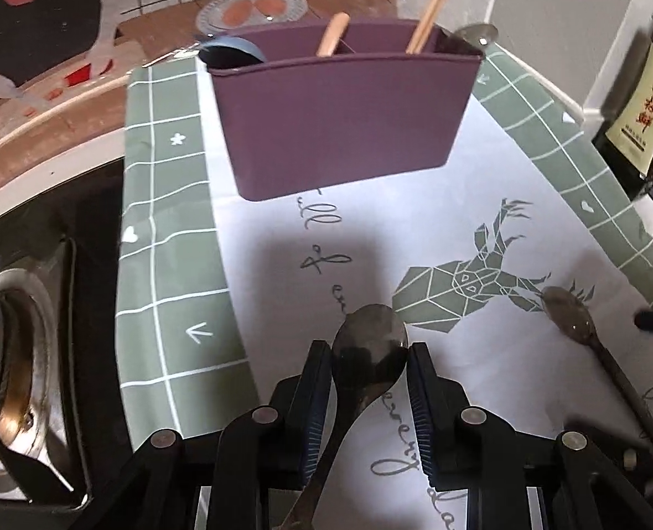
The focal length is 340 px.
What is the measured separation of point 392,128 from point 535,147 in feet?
0.62

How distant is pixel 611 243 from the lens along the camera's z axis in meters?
0.23

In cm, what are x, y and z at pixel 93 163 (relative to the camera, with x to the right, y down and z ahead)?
(-24.5, -10.2, 28.0)

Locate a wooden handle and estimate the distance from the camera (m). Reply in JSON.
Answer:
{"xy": [331, 35], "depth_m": 0.209}

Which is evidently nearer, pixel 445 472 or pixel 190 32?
pixel 445 472

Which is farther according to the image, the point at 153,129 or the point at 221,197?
the point at 153,129

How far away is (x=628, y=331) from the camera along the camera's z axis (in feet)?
0.60

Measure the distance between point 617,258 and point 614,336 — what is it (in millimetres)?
86

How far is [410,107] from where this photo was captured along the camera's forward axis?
212 millimetres

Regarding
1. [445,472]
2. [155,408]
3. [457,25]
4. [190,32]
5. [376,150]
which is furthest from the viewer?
[457,25]

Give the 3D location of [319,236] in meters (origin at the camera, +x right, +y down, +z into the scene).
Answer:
(-0.005, -0.019, 0.232)

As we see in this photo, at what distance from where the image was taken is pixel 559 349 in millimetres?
183

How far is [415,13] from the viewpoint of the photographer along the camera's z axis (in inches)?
12.77

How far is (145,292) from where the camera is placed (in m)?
0.20

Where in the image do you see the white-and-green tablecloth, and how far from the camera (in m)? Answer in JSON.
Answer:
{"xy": [161, 230], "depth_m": 0.226}

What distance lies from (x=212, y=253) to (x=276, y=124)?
0.09 meters

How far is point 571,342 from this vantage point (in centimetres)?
18.5

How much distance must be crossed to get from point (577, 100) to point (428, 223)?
0.26 meters

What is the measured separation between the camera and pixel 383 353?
0.402 feet
